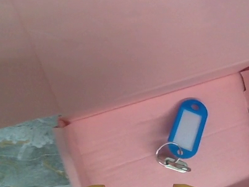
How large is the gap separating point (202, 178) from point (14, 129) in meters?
0.148

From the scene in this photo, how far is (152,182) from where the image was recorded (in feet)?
0.603

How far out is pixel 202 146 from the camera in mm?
191

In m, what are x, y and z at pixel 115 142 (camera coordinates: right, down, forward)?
(-0.006, 0.036, 0.181)

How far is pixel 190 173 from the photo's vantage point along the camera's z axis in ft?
0.619

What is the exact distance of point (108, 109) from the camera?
17.4 cm

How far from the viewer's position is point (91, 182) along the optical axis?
17.6cm

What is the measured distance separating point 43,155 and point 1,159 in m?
0.029

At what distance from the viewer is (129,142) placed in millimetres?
182

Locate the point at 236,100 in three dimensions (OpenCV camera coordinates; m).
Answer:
(0.093, 0.006, 0.196)

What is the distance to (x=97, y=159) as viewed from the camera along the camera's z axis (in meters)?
0.178

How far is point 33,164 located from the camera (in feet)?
0.564

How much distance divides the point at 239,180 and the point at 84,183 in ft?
0.422

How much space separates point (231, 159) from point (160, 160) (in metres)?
0.061

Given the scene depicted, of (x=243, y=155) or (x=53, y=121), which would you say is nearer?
(x=53, y=121)

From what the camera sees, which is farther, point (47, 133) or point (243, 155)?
point (243, 155)
